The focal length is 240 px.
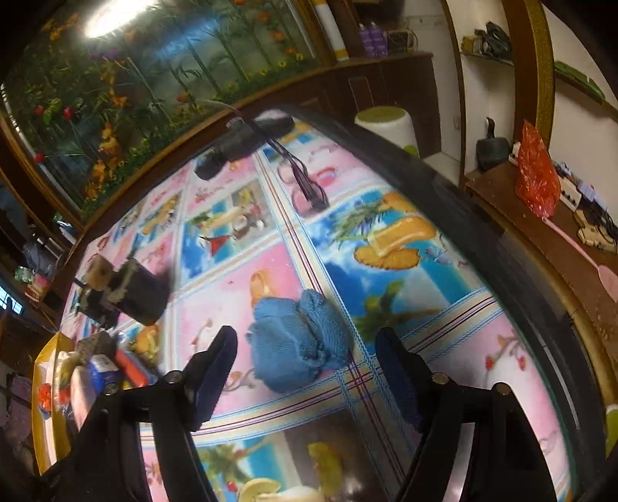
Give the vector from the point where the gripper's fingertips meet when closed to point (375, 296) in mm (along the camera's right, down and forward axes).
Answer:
(45, -17, 22)

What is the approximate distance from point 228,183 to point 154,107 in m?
1.119

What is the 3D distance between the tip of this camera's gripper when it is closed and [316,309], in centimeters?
1.8

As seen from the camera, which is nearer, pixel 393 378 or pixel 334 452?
pixel 393 378

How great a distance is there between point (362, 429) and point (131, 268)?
255 millimetres

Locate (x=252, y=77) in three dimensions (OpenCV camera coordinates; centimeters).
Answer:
(-28.0, -100.2, 94.1)

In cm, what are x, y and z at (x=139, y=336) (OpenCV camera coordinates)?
(-19.9, 8.4, 22.5)

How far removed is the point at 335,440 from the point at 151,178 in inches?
55.42

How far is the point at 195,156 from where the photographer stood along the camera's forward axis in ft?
1.780

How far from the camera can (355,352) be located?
136 millimetres

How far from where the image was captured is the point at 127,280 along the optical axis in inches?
7.66

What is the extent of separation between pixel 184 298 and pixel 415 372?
231 millimetres

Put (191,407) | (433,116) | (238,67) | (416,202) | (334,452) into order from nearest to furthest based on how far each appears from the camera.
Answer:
(191,407) < (334,452) < (416,202) < (238,67) < (433,116)

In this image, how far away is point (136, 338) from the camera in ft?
0.734

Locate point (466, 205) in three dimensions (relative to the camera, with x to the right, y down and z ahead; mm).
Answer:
(139, -53, 164)

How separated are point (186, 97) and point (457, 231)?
1.368m

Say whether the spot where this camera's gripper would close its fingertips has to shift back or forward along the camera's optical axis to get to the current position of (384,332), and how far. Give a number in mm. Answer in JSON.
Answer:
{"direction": "back", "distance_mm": 27}

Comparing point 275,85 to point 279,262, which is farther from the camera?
point 275,85

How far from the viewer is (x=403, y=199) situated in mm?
191

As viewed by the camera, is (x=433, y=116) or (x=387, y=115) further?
(x=433, y=116)

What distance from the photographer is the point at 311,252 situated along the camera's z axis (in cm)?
19.8

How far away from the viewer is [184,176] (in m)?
0.470

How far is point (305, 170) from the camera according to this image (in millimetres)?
272

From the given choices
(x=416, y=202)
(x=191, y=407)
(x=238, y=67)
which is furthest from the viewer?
(x=238, y=67)

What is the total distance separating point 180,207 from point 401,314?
38.8 centimetres

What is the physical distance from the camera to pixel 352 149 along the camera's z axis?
0.856 feet

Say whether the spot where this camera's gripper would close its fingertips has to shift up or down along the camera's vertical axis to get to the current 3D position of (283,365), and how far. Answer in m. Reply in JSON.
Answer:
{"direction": "down", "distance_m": 0.020}
